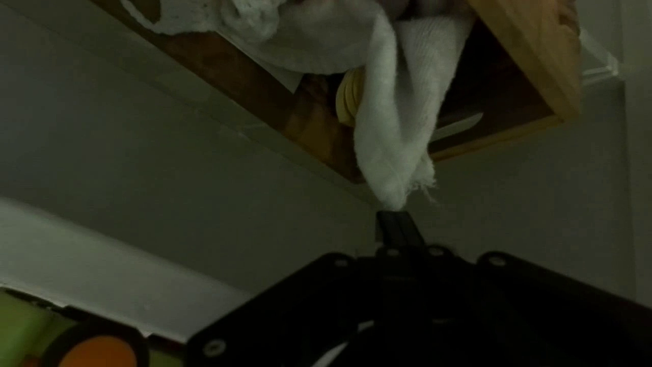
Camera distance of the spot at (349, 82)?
Roughly 12.5in.
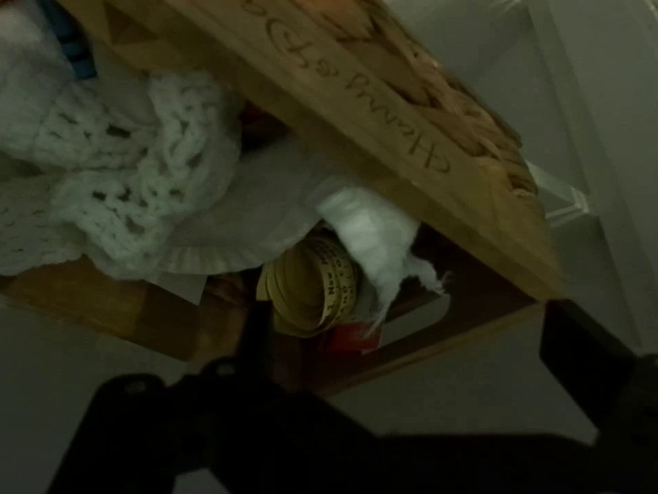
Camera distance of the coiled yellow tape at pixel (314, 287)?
Roughly 12.4in.
